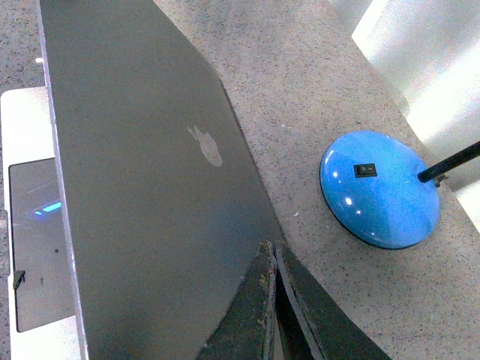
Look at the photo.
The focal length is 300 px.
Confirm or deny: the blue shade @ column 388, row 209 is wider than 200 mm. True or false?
False

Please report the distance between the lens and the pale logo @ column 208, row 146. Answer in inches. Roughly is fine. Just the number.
9

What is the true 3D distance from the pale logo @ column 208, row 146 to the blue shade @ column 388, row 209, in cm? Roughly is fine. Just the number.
20

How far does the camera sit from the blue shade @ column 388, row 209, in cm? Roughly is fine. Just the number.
30

